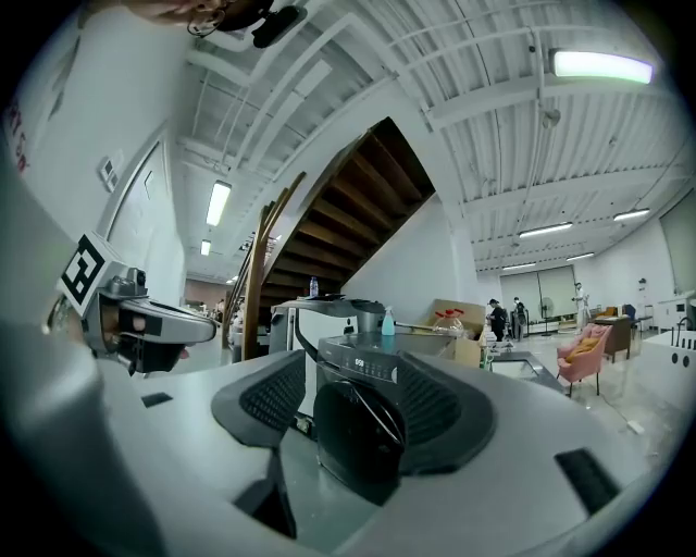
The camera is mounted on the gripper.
Measure how far the wooden staircase at [349, 207] and pixel [446, 195] are from each other. No need to be exact. Tell me briefly. If something is missing from the image, reply none.
The distance separating the wooden staircase at [349, 207] and pixel [446, 195] is roughly 1.3 m.

